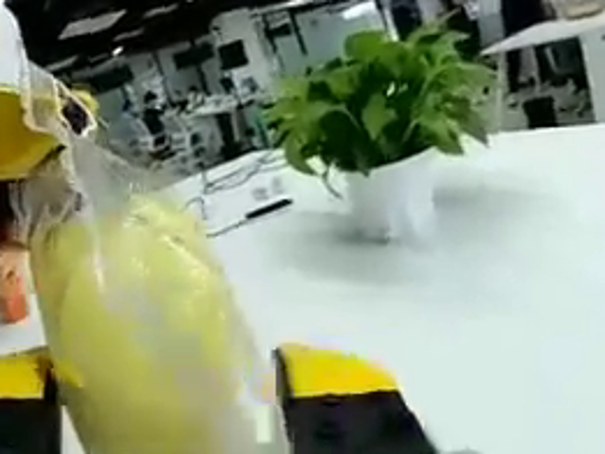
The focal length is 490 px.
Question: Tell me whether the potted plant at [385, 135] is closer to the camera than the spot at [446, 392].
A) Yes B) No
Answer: B

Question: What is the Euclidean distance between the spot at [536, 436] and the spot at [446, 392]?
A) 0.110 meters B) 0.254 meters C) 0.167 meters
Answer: A

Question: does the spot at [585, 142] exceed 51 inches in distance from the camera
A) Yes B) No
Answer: B

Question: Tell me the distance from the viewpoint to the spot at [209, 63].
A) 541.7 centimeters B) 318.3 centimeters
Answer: A

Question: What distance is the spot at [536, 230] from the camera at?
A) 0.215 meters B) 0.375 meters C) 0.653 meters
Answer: C

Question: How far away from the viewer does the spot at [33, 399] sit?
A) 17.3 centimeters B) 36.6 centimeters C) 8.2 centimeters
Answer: C

